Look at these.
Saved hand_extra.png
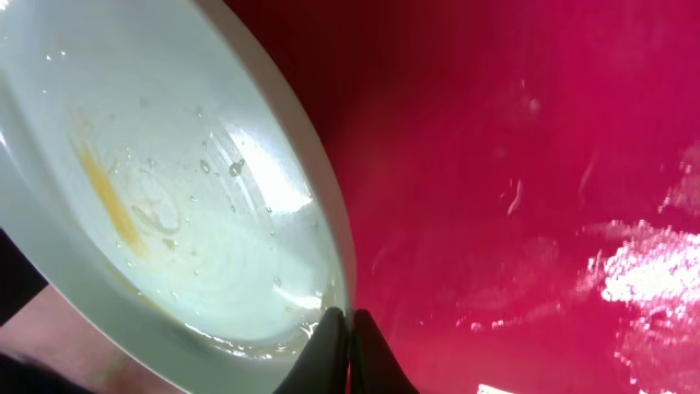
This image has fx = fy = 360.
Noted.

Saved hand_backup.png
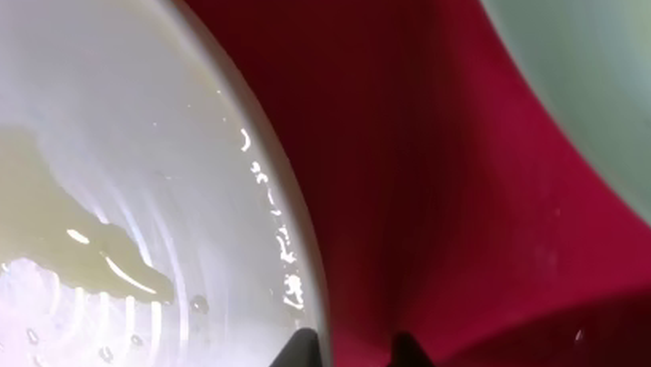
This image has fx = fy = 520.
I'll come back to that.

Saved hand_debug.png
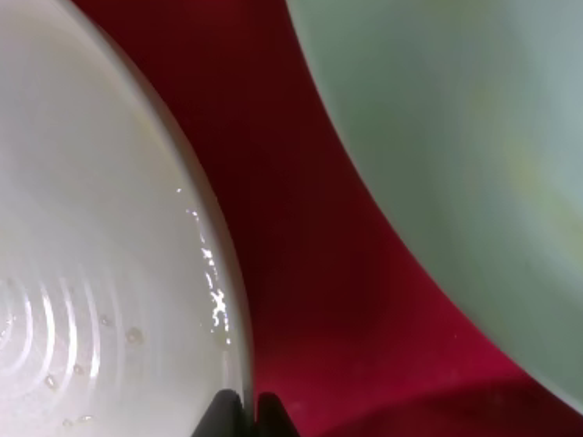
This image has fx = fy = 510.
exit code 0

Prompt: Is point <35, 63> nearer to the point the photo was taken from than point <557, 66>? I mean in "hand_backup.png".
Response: No.

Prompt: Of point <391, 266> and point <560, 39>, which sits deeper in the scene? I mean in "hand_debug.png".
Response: Point <391, 266>.

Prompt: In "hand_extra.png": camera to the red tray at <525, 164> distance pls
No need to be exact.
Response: 89 mm.

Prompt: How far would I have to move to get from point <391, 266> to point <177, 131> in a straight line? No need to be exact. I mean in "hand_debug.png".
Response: 48 mm.

